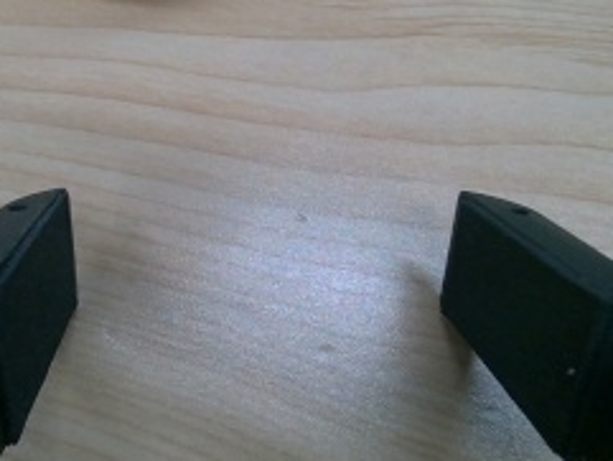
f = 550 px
As far as I can tell, the spot at pixel x=130, y=411 is 3.6 in from the camera.
For the spot at pixel x=390, y=350 versus the spot at pixel x=420, y=133, the deeper object is the spot at pixel x=420, y=133.
The camera is separated from the spot at pixel x=400, y=146 by 4.9 in.
